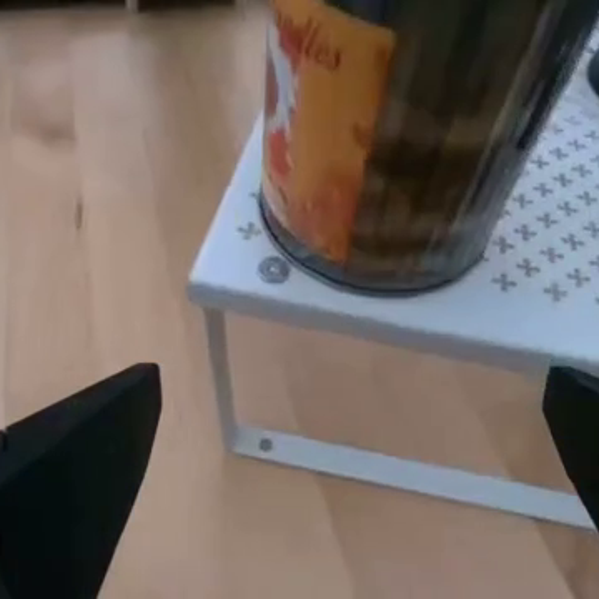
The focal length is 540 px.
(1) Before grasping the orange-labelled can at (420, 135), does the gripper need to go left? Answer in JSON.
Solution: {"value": false}
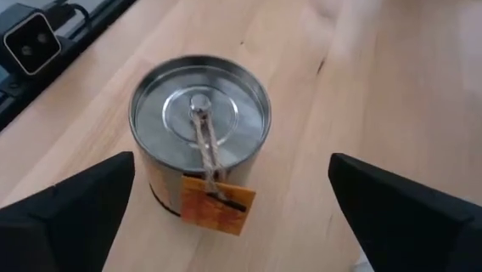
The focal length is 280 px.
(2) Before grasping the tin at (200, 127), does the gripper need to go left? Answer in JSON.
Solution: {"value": true}
